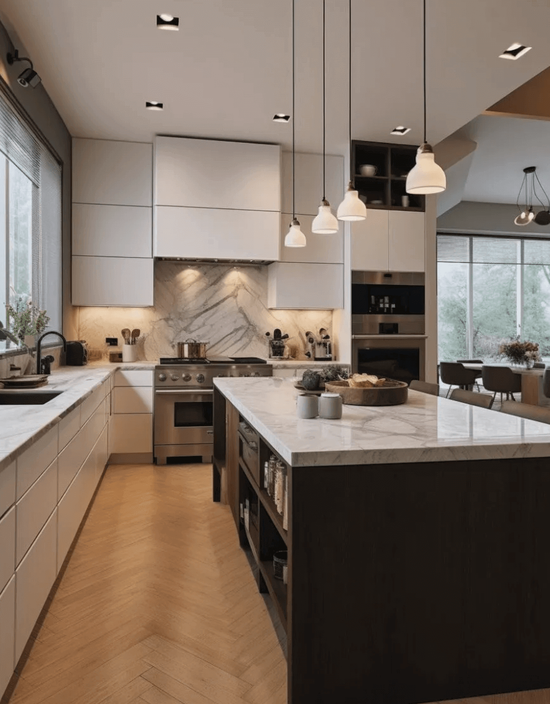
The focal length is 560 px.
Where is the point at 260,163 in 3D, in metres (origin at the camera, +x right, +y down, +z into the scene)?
(-0.14, -1.72, 5.06)

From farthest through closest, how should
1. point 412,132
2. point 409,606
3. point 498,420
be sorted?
point 412,132 > point 498,420 > point 409,606

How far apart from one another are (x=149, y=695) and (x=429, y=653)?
2.88 feet

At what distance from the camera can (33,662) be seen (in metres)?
1.93

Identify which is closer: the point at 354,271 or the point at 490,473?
the point at 490,473

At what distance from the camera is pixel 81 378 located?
3779mm

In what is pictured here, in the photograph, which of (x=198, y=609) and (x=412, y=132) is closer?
(x=198, y=609)

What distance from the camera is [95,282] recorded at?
4957 millimetres

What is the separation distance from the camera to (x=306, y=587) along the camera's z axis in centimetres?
156

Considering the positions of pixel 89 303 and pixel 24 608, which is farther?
pixel 89 303

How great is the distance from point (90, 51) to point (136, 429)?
2.88 meters

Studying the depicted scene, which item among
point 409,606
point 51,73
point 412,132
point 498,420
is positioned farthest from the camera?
point 412,132

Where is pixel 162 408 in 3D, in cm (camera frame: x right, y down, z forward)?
(-98, 49, 482)

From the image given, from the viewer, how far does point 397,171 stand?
17.5 ft

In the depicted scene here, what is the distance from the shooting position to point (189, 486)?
4184 mm

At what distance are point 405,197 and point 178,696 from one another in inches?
181

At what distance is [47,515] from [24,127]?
2.68 m

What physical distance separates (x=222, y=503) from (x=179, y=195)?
8.88 feet

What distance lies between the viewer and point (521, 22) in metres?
3.13

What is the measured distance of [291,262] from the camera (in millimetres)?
5297

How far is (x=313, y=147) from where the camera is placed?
520cm

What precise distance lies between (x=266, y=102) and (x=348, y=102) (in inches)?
24.1

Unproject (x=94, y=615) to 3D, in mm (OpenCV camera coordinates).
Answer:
(-730, 1069, 2256)
